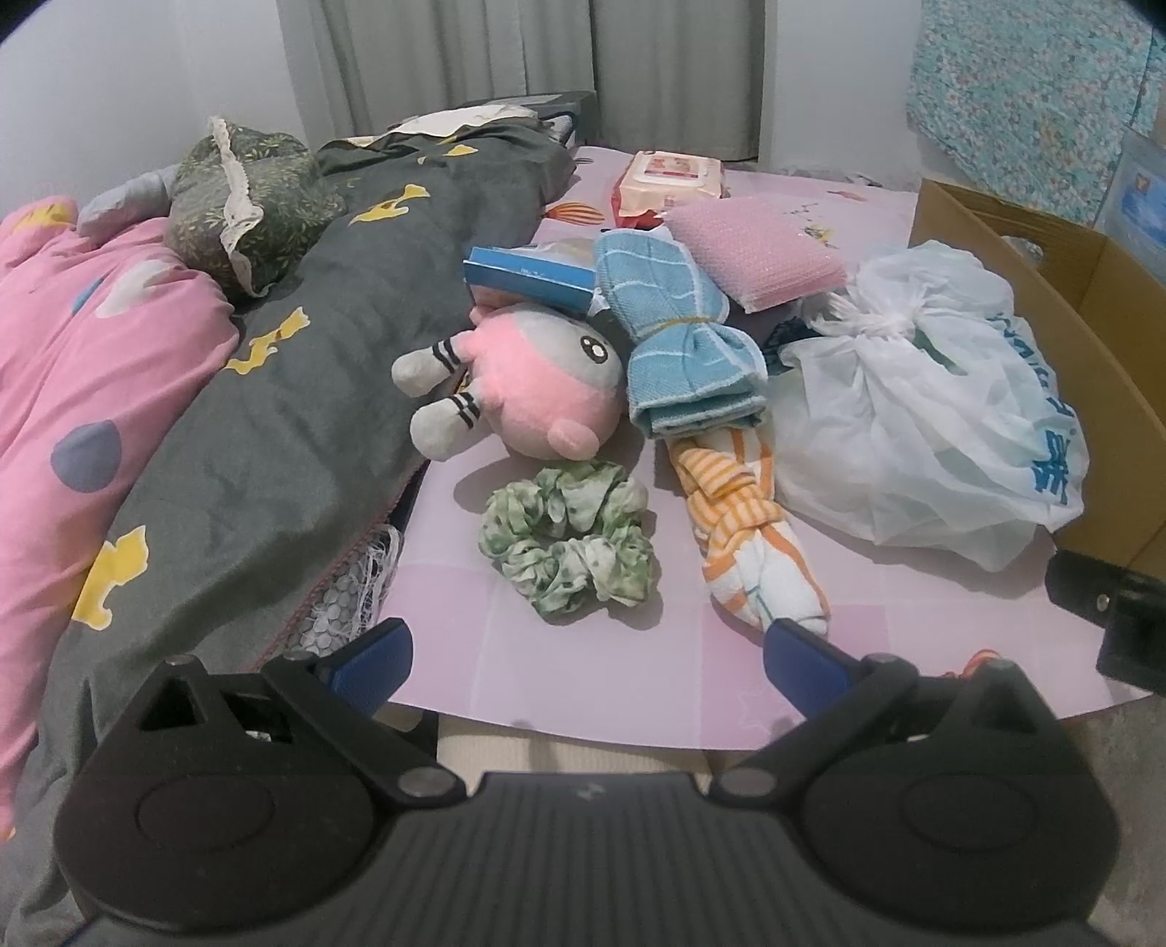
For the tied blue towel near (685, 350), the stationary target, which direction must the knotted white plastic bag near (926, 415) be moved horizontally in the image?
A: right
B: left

B

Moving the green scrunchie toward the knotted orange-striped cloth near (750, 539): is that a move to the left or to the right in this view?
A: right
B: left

A

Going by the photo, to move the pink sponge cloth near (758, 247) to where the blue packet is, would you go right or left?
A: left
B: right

A

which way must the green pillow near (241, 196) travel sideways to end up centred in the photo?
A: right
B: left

A

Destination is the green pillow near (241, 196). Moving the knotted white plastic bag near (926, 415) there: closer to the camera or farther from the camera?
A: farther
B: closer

A

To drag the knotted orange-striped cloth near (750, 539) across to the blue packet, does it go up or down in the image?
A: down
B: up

B

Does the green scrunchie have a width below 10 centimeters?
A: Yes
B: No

A

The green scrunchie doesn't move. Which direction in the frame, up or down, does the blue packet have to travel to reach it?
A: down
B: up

A

